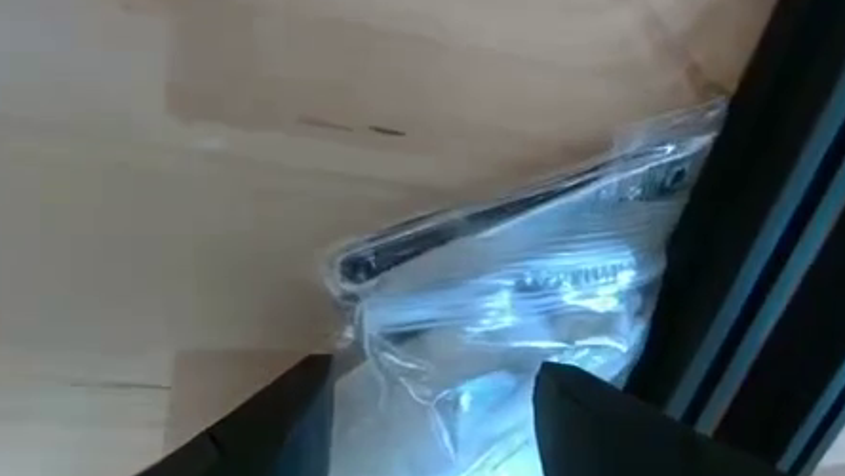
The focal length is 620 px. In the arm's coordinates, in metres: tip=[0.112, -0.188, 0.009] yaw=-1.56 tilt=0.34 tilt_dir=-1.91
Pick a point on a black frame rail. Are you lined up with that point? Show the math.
Black frame rail: at (832, 178)
Where the gripper would land: (399, 326)
Error right in the picture: about 0.088 m
Error up in the picture: about 0.026 m
Picture right, in the arm's axes = (cos(yaw), sin(yaw)) = (cos(-1.56), sin(-1.56)) = (0.011, -1.000)
Picture up, in the arm's axes = (-sin(yaw), cos(yaw)) = (1.000, 0.011)
Move = error right * picture right + error up * picture up = 0.088 * (0.011, -1.000) + 0.026 * (1.000, 0.011) = (0.027, -0.088) m
Target = tip + move = (0.112, -0.188) + (0.027, -0.088) = (0.139, -0.276) m
Length of the move = sqrt(0.027^2 + (-0.088)^2) = 0.092 m
Lined up (within 0.02 m)? 0.092 >= 0.02, so no
